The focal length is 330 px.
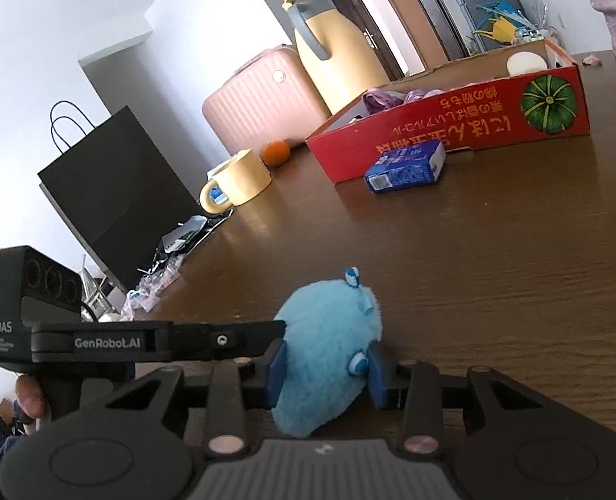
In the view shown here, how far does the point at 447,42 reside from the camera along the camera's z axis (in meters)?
3.56

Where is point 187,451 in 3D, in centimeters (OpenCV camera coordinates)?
(-2.4, 3.8, 5.3)

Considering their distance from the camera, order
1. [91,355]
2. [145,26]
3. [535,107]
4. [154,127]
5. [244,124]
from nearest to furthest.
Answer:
1. [91,355]
2. [535,107]
3. [244,124]
4. [145,26]
5. [154,127]

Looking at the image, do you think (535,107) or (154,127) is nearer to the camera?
(535,107)

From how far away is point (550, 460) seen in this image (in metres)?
0.04

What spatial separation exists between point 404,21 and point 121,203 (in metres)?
4.90

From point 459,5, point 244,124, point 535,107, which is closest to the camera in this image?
point 535,107

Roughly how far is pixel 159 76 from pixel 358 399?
4.16 meters

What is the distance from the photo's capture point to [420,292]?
195 mm

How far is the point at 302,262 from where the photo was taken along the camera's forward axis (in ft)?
1.01

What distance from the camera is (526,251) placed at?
0.17 m

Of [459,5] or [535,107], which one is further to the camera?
[459,5]

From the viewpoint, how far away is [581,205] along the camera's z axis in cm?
16.5

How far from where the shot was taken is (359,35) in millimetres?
535

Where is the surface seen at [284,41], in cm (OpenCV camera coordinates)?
(-23.4, -185.4, 251.8)

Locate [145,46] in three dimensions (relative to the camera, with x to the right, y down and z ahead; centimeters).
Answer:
(-193.1, -241.8, 301.0)

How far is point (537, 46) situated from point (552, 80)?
22.2 centimetres

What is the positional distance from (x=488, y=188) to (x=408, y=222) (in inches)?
2.94

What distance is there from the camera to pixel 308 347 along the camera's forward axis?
0.12 metres

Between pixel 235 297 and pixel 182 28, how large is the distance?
3.62 m

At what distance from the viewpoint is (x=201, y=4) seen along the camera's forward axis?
2.48 metres

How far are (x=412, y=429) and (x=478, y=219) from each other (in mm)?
198

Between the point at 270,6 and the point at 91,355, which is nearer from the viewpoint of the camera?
the point at 91,355
